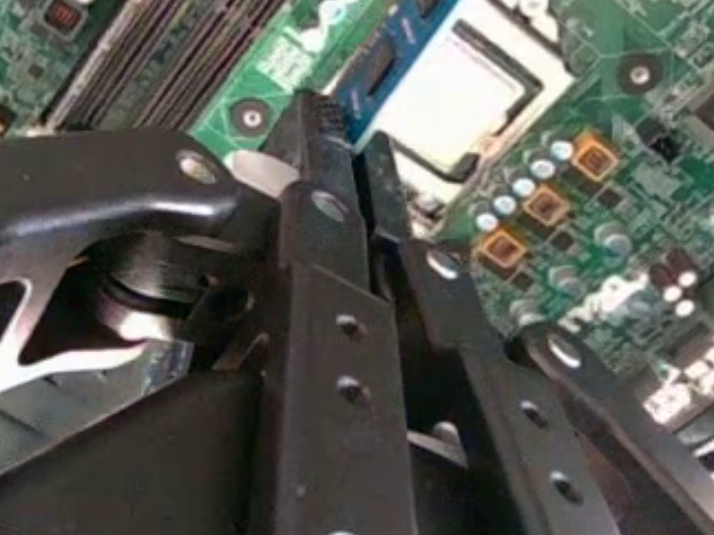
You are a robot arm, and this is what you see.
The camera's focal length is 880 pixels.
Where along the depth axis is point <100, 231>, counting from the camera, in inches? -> About 4 inches.
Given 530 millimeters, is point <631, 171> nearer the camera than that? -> yes
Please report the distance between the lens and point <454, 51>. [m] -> Depth: 0.23 meters.
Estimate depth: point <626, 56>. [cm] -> About 24 centimeters from the camera.
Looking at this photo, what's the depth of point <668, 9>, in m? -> About 0.23 meters.
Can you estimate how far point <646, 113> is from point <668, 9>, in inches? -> About 1 inch apart.
